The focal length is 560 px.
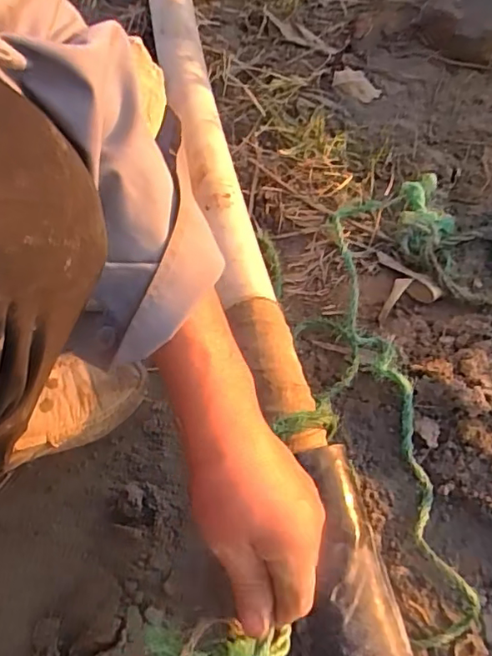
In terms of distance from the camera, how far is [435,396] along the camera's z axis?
1.744 feet

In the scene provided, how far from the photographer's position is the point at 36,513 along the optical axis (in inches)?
20.93

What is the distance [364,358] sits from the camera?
0.575 meters

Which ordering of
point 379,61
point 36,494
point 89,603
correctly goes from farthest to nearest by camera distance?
1. point 379,61
2. point 36,494
3. point 89,603

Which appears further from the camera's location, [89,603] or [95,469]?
[95,469]

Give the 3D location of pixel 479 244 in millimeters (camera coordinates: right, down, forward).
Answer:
(263, -93, 652)

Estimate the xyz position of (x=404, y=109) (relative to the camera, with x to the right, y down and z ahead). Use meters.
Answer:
(0.212, -0.293, 0.781)

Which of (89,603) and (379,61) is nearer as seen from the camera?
(89,603)

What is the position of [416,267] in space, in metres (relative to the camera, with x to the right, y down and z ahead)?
(0.189, -0.066, 0.634)

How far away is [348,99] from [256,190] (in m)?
0.195

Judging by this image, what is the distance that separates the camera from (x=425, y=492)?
51.3 centimetres

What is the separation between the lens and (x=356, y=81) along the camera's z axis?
0.800m

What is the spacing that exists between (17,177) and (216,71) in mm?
679

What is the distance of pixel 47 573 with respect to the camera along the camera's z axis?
509mm

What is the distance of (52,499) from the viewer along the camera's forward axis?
53.4cm

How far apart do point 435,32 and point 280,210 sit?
370mm

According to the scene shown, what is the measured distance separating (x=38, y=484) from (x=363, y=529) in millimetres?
319

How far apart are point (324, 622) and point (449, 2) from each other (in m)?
0.823

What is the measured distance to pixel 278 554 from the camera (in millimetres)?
303

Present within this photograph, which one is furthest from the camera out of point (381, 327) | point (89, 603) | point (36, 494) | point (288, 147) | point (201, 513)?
point (288, 147)

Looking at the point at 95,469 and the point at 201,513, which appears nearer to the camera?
the point at 201,513

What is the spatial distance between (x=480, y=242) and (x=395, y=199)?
0.108 m

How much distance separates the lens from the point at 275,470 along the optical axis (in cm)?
32.1
